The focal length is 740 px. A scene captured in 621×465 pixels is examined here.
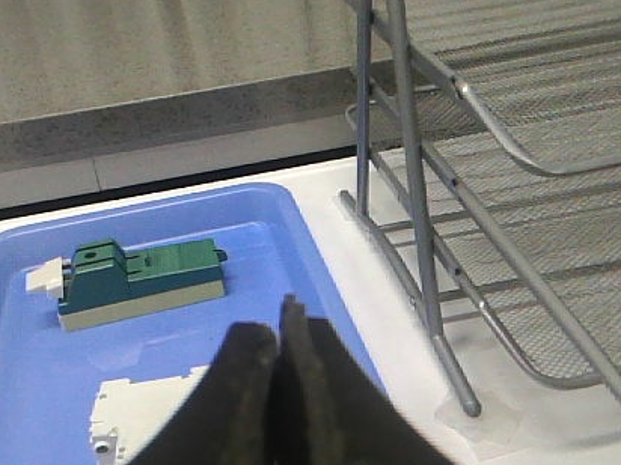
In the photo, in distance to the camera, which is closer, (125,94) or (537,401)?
(537,401)

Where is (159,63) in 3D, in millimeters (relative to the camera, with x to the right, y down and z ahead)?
(-157, -175, 754)

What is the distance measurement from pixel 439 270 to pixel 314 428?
1.522 feet

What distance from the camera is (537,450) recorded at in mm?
419

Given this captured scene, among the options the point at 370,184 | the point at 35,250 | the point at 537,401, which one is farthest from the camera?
the point at 370,184

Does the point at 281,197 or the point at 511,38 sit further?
the point at 281,197

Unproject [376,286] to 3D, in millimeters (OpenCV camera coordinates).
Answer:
(49, 41, 560)

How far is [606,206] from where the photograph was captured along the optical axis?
568mm

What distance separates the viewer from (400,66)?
0.426m

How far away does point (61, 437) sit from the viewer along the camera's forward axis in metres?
0.452

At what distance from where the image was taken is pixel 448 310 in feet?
1.728

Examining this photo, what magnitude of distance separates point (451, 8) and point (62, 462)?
0.438m

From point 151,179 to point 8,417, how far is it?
0.997ft

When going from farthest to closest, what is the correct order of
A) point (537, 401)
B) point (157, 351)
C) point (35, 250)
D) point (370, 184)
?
point (370, 184) > point (35, 250) > point (157, 351) > point (537, 401)

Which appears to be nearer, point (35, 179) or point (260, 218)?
point (260, 218)

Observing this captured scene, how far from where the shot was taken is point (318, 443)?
0.259 feet

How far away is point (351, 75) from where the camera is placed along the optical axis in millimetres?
696

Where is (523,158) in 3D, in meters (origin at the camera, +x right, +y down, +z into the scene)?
(0.099, -0.034, 0.347)

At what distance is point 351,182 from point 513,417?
1.021ft

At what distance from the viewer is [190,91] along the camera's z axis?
67.6 centimetres

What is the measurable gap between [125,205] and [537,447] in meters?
0.386

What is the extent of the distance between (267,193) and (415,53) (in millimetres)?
250

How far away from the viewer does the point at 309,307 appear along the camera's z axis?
0.517 metres
